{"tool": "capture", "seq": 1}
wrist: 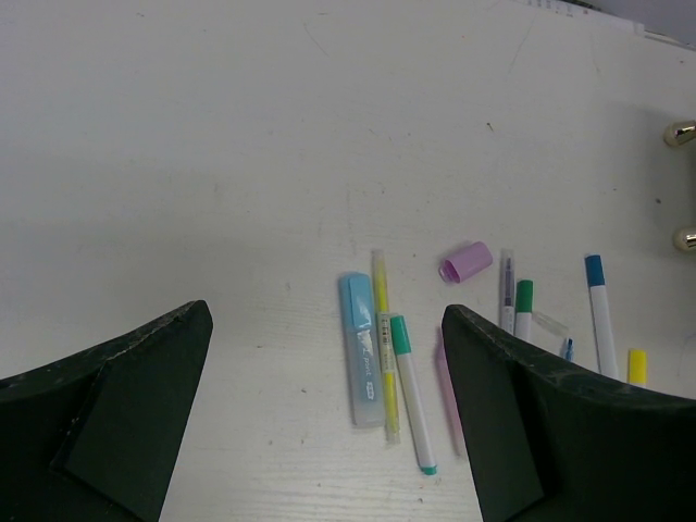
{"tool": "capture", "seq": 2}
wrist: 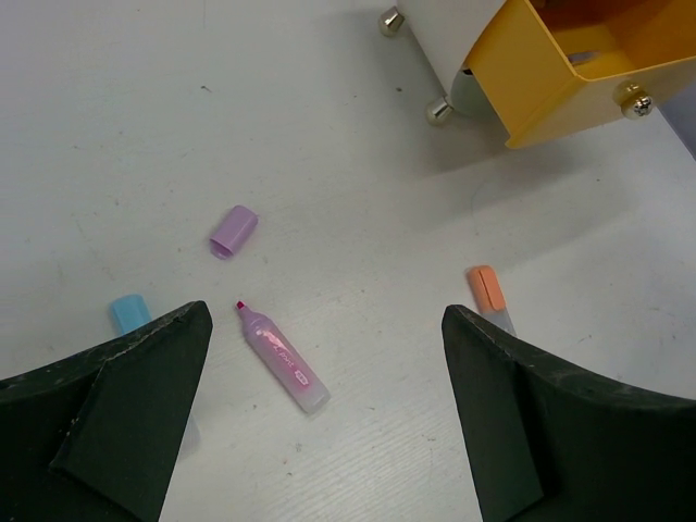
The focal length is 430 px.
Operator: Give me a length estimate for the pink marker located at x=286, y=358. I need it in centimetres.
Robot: about 10.4 cm
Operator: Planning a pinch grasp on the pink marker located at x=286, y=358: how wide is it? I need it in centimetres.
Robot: about 2.4 cm
